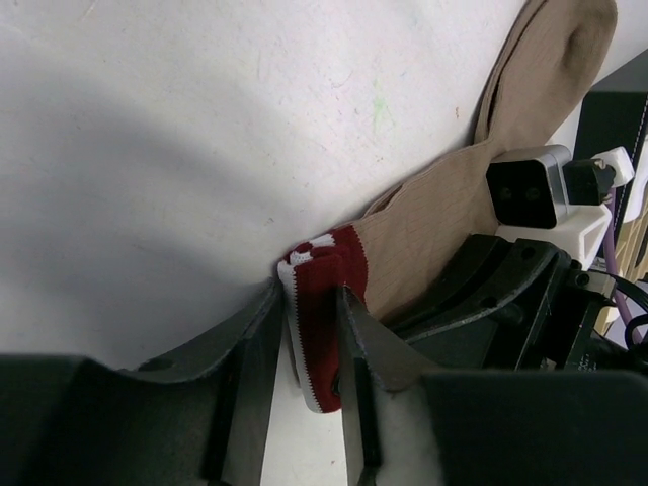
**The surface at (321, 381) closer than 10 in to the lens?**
Yes

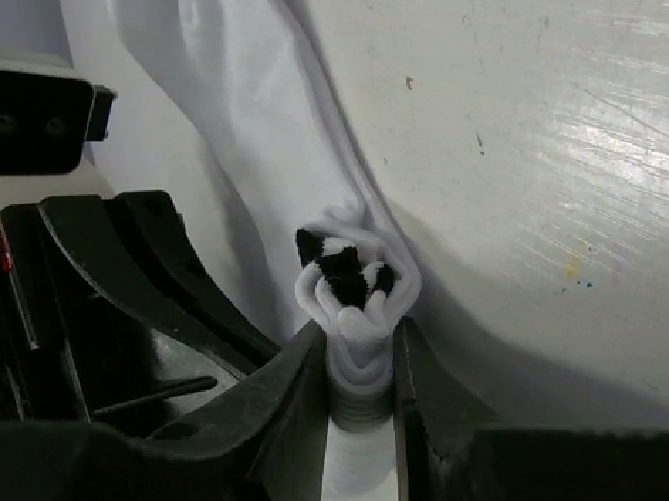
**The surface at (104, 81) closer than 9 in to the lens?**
No

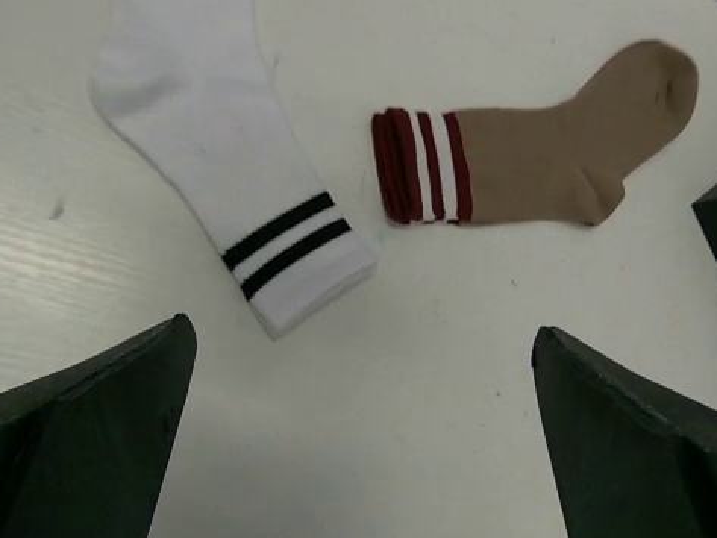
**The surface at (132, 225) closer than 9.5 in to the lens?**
No

